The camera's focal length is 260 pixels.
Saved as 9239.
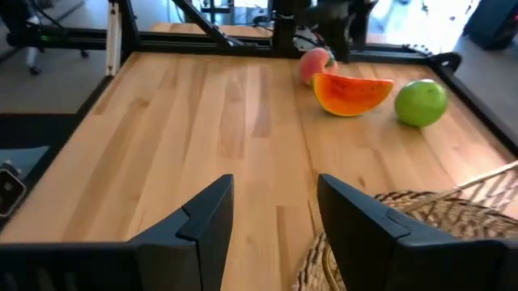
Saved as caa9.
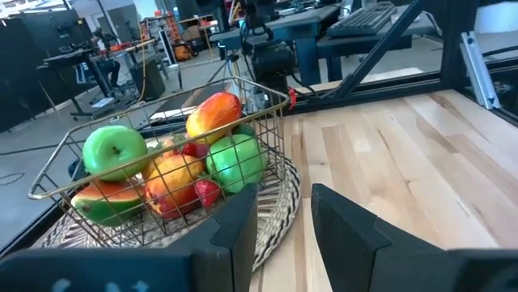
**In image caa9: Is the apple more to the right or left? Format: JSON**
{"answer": "left"}

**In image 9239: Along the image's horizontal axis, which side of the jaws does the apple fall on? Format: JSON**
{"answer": "right"}

